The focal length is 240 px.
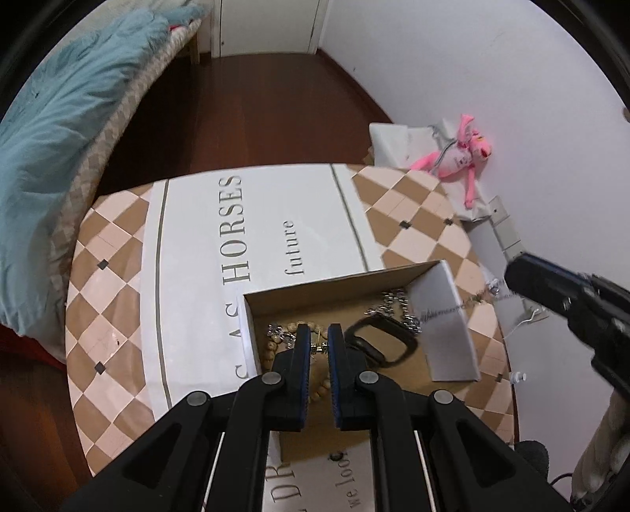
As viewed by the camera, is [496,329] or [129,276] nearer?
[129,276]

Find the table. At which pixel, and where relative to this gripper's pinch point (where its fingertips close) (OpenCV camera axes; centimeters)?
[114, 252], offset (-23.8, -5.3, 8.0)

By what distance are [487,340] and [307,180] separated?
0.321 metres

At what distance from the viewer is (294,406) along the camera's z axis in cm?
6.9

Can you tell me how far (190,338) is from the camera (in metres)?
0.199

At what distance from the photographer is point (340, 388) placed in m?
0.076

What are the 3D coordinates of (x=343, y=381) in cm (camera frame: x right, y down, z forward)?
(0.9, 4.0, 7.9)

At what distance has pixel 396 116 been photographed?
3.311 feet

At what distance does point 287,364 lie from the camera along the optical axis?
92 mm

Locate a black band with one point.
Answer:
(380, 341)

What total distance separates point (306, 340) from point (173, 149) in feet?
3.660

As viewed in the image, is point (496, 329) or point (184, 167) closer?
point (496, 329)

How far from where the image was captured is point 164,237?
0.758 ft

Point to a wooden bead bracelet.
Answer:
(272,349)

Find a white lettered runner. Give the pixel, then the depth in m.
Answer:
(252, 244), 0.248 m

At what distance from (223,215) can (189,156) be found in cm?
83.6

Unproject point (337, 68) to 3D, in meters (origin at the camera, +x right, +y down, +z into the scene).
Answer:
(0.156, -1.513, 1.373)

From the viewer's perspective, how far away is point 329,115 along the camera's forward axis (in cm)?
110.8

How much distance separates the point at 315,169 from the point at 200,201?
155 millimetres

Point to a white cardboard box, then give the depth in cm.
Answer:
(447, 315), 19.8 cm

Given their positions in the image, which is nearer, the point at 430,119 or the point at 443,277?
the point at 443,277

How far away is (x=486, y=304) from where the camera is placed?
27.6cm
